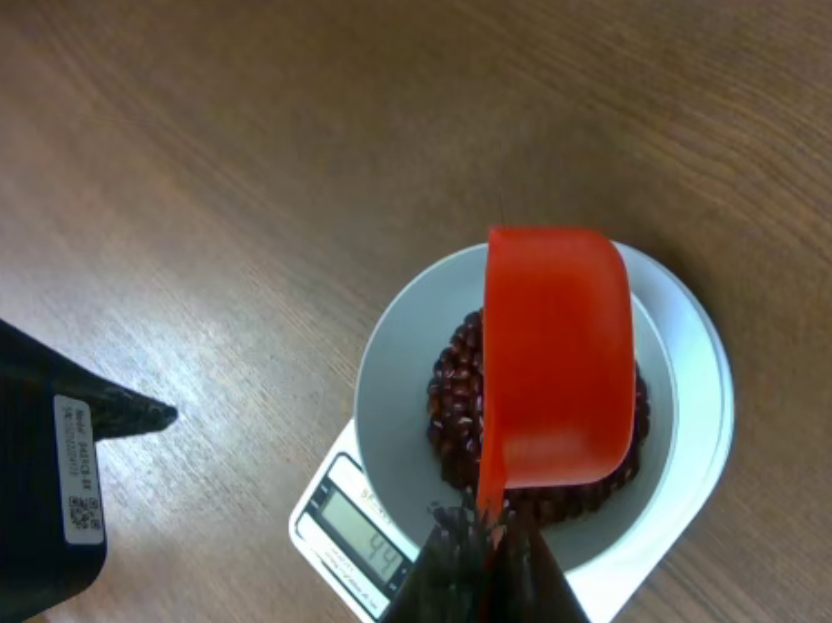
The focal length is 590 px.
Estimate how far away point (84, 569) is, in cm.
10.6
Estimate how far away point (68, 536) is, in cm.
10.5
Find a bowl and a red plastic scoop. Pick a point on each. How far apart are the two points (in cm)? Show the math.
Bowl: pixel (442, 295), depth ≈ 23.8 cm
Red plastic scoop: pixel (560, 336), depth ≈ 11.7 cm
Offset across the image ≈ 3.7 cm
Depth offset = 23.8 - 11.7 = 12.1 cm
Total distance = √(offset across the image² + depth offset²) = √(3.7² + 12.1²) = 12.7 cm
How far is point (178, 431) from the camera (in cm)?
36.8
